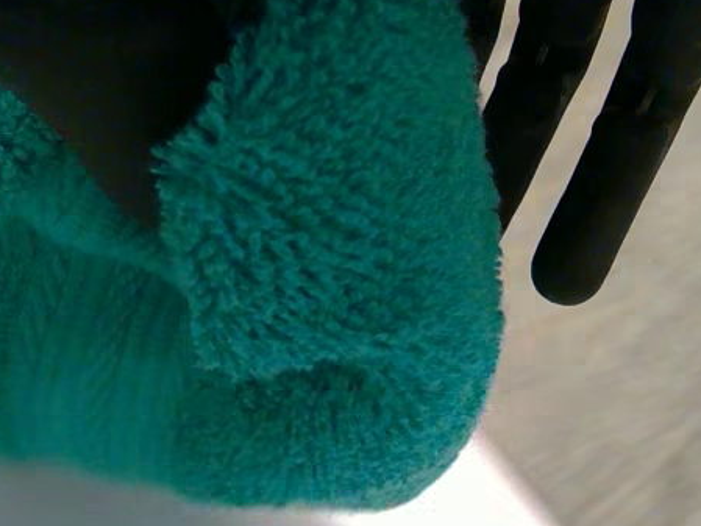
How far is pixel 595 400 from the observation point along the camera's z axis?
1.825ft

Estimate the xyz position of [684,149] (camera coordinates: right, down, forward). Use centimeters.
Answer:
(32.5, -11.1, 58.4)

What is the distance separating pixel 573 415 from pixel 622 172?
1.612 ft

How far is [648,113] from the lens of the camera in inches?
4.83

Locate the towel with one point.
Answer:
[325,228]

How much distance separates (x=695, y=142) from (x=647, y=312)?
0.572 ft

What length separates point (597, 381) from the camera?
1.840ft

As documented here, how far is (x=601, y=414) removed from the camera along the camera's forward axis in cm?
54.9

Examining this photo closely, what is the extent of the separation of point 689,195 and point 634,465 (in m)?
0.257

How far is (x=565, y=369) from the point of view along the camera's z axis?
58.3 centimetres

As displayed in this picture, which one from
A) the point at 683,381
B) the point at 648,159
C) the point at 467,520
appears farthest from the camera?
the point at 683,381

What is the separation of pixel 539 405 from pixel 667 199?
0.234 meters

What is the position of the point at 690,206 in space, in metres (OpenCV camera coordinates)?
(0.320, -0.053, 0.563)

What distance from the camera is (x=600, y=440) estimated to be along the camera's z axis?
0.542 metres

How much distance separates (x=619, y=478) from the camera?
1.715ft

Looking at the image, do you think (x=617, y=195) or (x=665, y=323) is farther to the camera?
(x=665, y=323)

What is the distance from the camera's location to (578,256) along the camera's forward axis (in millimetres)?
132

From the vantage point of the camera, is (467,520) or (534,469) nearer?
(467,520)
